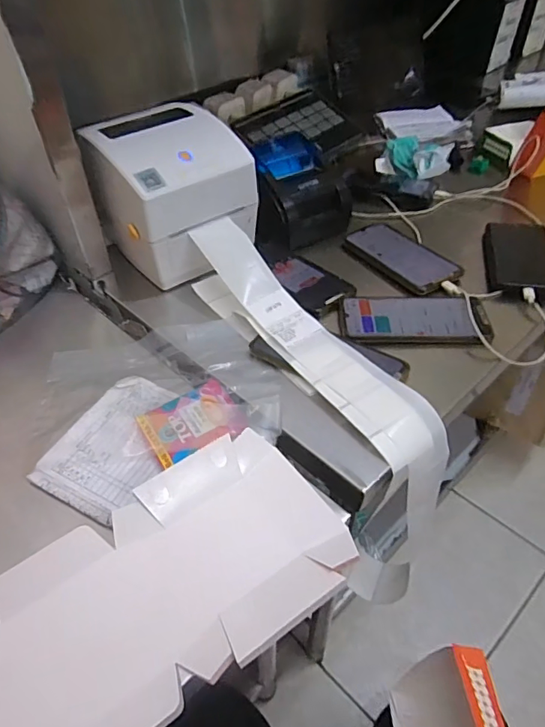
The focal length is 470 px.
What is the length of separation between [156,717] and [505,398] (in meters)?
1.134

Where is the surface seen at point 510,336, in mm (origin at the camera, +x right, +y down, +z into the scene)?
(304, -32, 653)

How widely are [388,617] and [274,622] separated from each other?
2.933 feet

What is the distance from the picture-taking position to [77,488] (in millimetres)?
457

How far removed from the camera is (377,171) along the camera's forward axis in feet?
3.092

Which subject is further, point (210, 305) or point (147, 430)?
point (210, 305)

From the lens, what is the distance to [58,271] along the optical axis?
0.730 meters

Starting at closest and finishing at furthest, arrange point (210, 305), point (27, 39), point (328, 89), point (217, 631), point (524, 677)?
point (217, 631) → point (27, 39) → point (210, 305) → point (524, 677) → point (328, 89)

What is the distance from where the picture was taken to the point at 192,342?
0.597 metres

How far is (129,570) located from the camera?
0.395 meters

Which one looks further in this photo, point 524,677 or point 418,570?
point 418,570

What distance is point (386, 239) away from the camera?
2.455ft

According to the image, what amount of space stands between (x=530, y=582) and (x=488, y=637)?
190 millimetres

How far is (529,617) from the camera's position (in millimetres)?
1090

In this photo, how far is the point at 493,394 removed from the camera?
1250 millimetres

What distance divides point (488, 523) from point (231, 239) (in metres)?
1.089

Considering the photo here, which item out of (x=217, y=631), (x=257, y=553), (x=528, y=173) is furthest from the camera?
(x=528, y=173)

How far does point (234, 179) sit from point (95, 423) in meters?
0.356

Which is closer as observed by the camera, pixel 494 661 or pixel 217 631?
pixel 217 631

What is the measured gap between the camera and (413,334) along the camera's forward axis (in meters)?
0.587

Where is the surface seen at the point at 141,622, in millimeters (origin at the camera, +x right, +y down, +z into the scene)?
(-109, 214, 369)

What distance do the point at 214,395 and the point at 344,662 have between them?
887 mm

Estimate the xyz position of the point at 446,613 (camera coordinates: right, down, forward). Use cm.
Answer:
(39.2, 57.6, 109.8)
